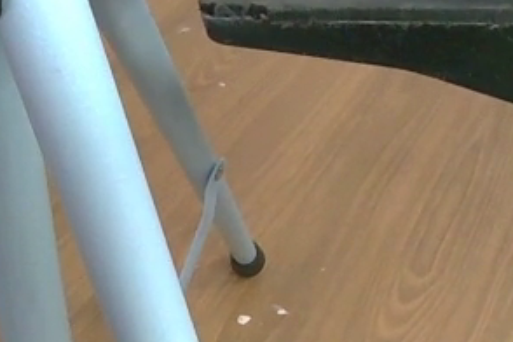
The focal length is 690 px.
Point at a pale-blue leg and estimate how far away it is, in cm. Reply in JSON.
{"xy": [53, 44], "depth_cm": 8.8}
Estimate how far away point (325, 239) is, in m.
0.43
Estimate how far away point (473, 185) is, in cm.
47.2
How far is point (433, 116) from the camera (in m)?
0.52
